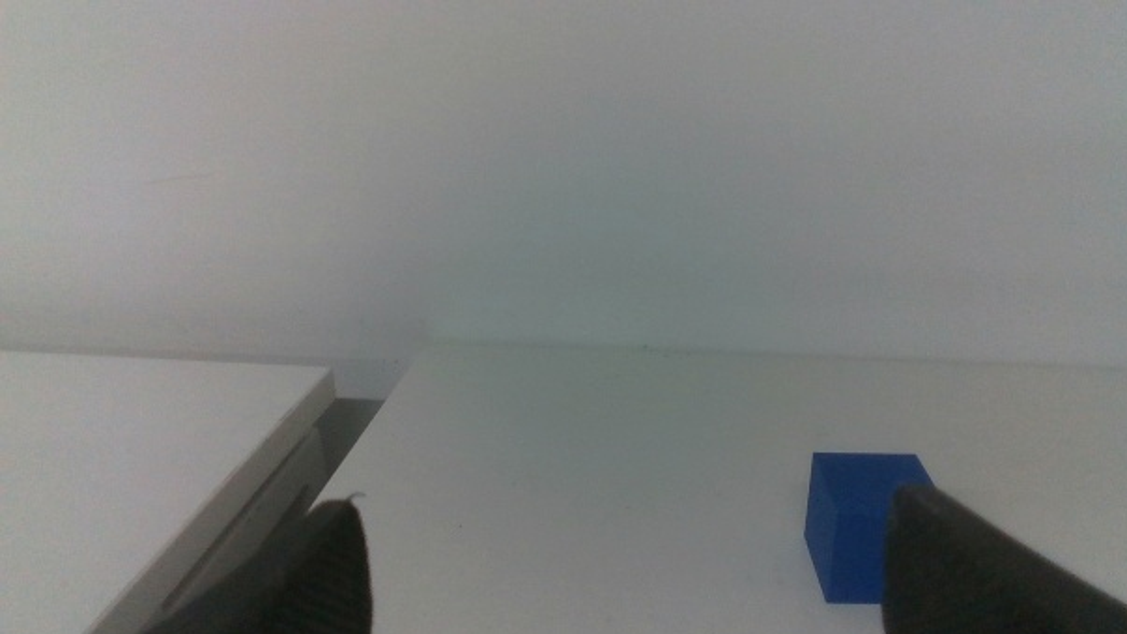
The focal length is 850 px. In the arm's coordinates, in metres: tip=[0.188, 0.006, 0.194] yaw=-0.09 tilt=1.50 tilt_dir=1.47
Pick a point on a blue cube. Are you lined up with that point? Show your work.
Blue cube: pixel (856, 479)
Going straight down, the gripper lands: below the picture
Error right in the picture ≈ 0.125 m
Error up in the picture ≈ 0.239 m
Picture right, in the arm's axes = (cos(yaw), sin(yaw)) = (cos(-0.09), sin(-0.09)) = (0.996, -0.090)
Picture up, in the arm's axes = (-sin(yaw), cos(yaw)) = (0.090, 0.996)
Move = error right × picture right + error up × picture up = 0.125 × (0.996, -0.090) + 0.239 × (0.090, 0.996) = (0.146, 0.227) m
Goal = tip + move = (0.188, 0.006) + (0.146, 0.227) = (0.334, 0.233) m
Length of the move = √(0.146² + 0.227²) = 0.270 m
Lined up (within 0.02 m)? 0.270 ≥ 0.02, so no
